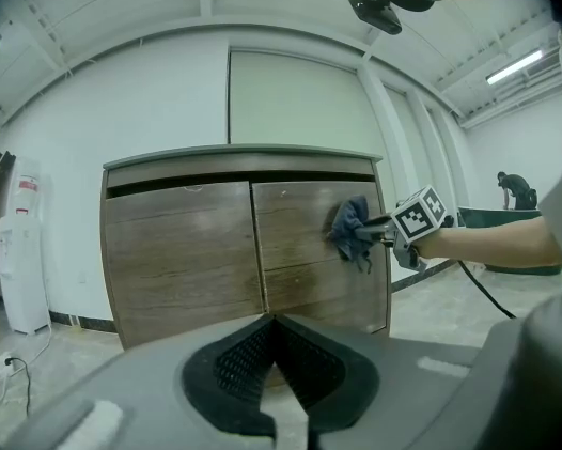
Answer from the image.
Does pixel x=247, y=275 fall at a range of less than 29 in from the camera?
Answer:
Yes
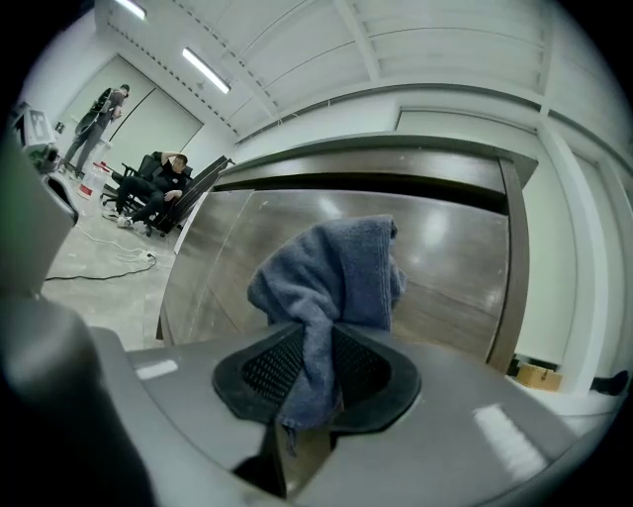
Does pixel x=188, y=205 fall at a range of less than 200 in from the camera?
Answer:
Yes
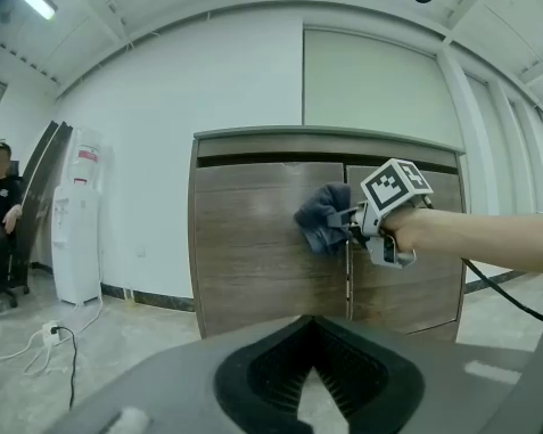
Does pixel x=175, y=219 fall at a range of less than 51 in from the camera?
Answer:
Yes
